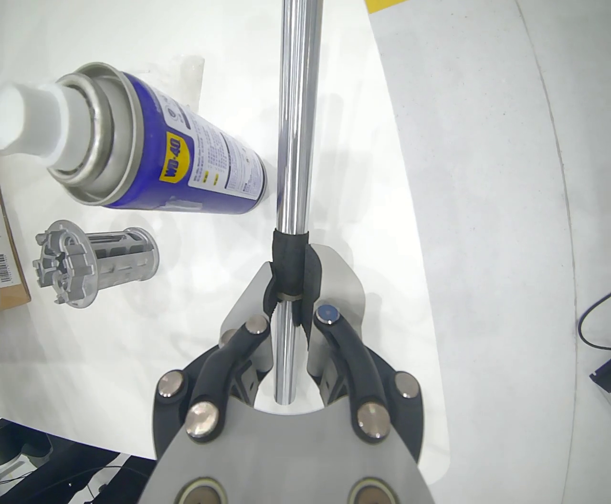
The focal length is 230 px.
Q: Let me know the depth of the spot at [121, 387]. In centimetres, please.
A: 22.8 centimetres
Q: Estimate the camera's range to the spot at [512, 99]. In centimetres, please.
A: 57.2 centimetres
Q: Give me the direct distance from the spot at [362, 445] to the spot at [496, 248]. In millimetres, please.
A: 774 millimetres
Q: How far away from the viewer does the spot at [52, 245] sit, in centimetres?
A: 13.6 centimetres
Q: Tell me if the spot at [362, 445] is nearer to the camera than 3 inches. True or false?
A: true
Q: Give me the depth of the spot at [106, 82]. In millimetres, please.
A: 62 millimetres
